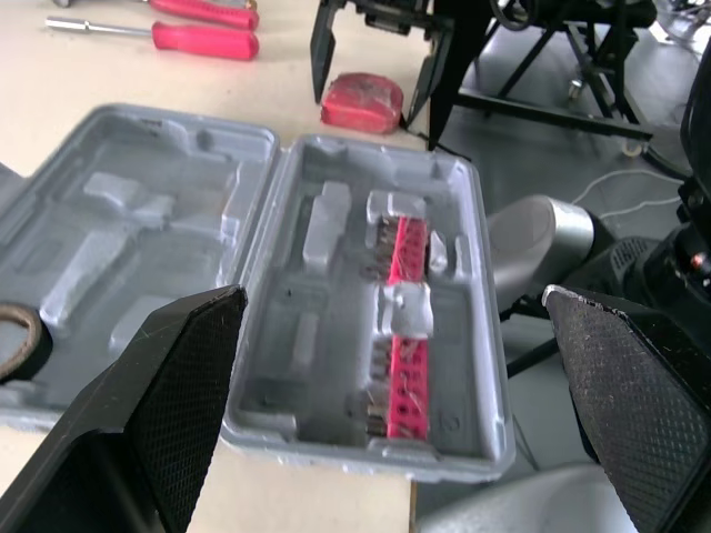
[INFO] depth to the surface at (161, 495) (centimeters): 6.2
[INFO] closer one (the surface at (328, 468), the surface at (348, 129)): surface at (328, 468)
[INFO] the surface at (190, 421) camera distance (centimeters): 7.0
